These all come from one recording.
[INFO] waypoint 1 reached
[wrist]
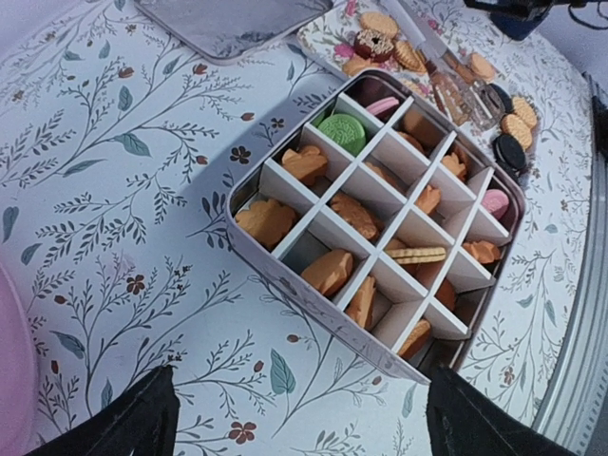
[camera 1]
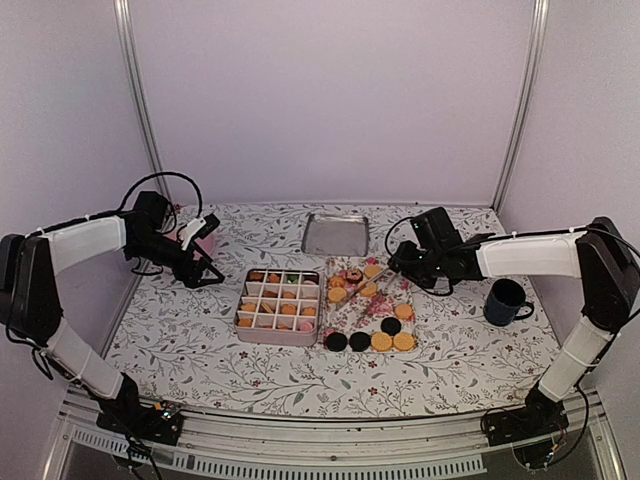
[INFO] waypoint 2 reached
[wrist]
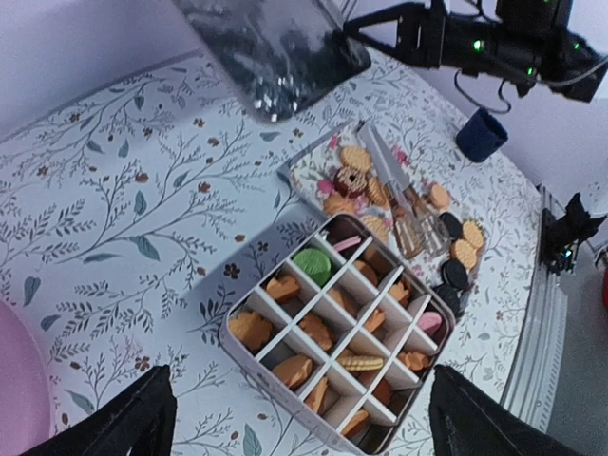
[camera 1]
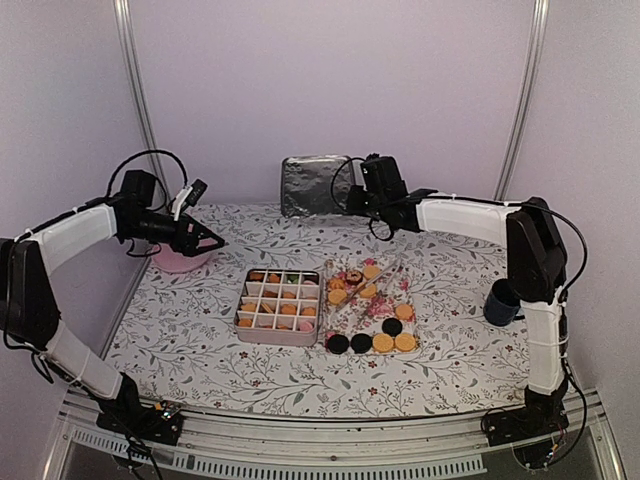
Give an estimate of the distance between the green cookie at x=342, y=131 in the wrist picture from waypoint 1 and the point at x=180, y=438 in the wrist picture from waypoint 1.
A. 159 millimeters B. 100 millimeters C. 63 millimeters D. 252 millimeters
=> D.
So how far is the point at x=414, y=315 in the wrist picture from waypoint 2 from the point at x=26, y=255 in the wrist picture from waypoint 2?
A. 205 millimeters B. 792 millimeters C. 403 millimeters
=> C.
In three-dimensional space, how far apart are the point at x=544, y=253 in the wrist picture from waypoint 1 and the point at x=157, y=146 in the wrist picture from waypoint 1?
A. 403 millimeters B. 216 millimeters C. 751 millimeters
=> A.
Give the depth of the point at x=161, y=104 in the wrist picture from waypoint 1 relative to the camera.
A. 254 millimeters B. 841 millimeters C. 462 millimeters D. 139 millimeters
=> A.
